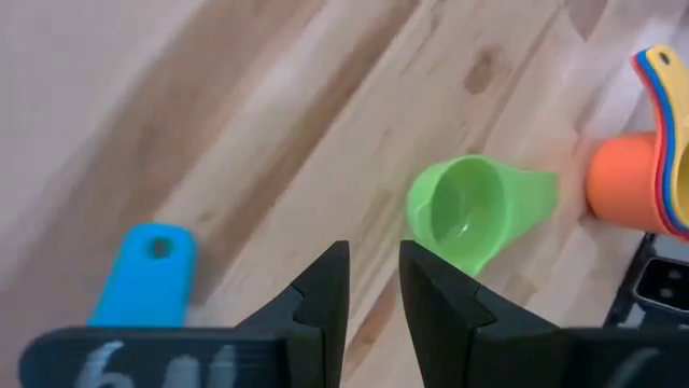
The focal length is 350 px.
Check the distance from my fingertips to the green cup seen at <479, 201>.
Around 5.6 inches, I'd say.
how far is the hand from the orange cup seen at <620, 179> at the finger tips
I estimate 10.1 inches.
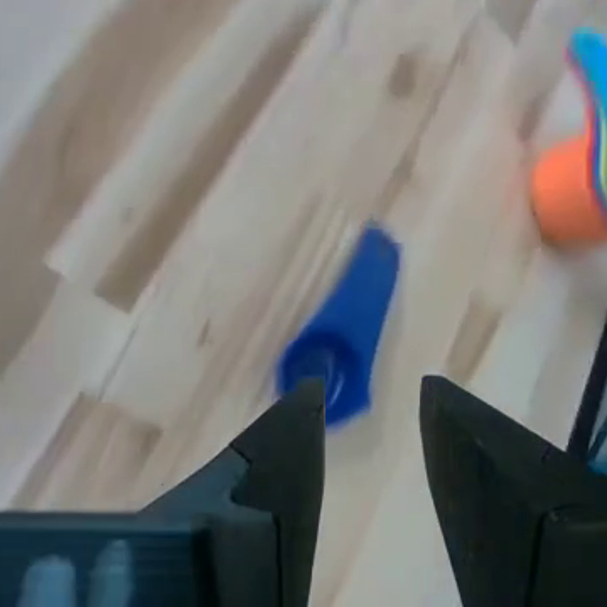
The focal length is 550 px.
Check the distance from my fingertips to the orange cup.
Around 13.5 inches, I'd say.
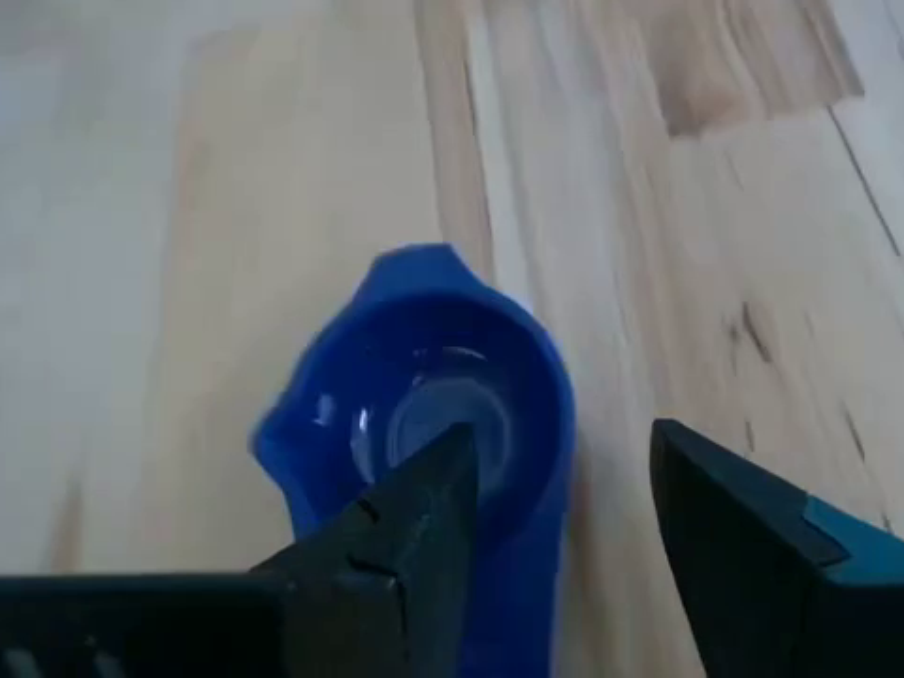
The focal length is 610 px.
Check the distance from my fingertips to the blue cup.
Around 1.5 inches, I'd say.
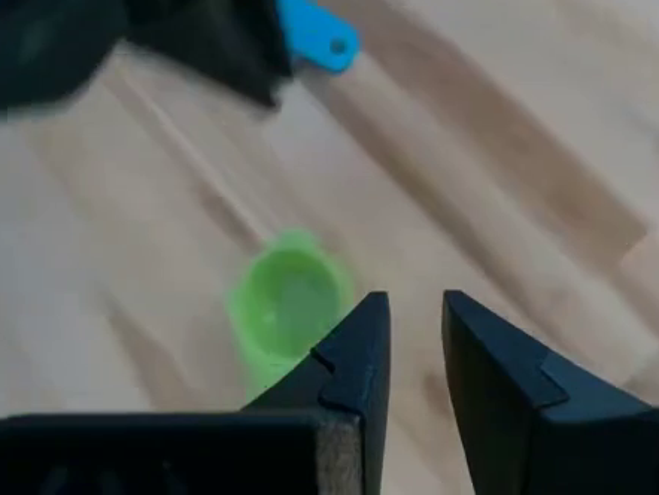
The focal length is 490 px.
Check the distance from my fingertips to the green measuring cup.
Around 8.0 inches, I'd say.
